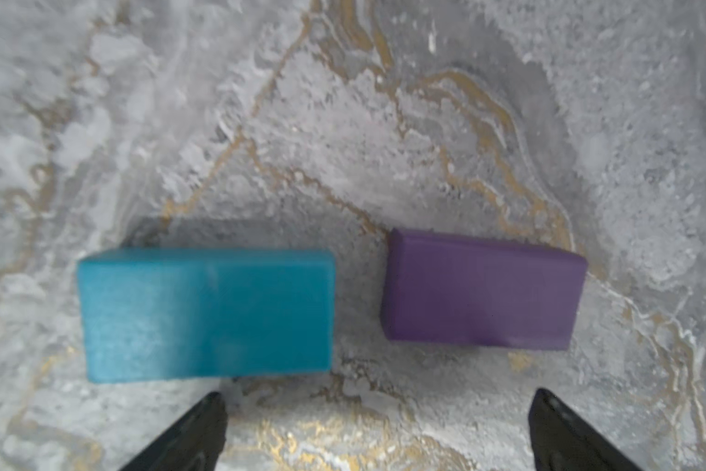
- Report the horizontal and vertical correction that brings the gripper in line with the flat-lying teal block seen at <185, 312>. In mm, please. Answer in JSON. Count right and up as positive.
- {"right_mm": -49, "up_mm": 37}
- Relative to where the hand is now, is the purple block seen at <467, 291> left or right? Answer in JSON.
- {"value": "right"}
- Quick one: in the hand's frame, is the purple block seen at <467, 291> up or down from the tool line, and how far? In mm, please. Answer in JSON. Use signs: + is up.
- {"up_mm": 32}
